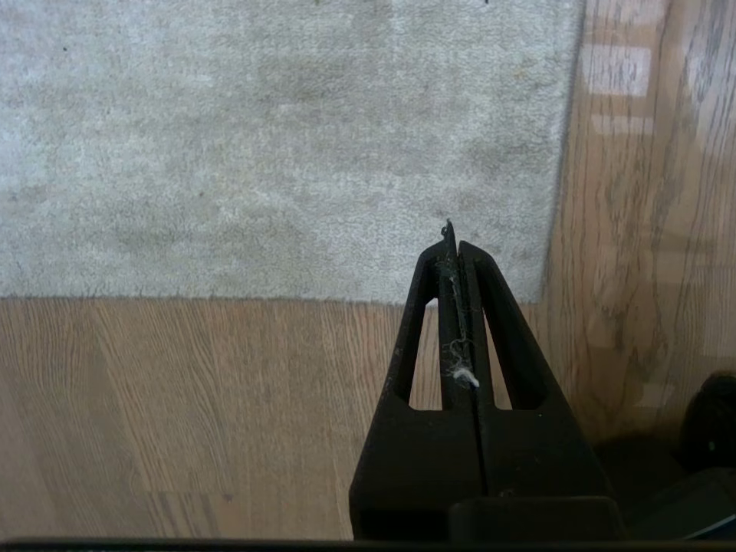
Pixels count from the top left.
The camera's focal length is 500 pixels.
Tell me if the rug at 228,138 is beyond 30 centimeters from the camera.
yes

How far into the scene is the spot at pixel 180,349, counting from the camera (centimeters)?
57.4 centimeters

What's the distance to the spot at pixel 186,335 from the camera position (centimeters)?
56.5 centimeters

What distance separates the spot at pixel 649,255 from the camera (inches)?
18.3 inches

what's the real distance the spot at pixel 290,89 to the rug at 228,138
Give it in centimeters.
7.5 centimeters

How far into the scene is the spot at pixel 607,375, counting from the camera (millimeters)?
521 millimeters

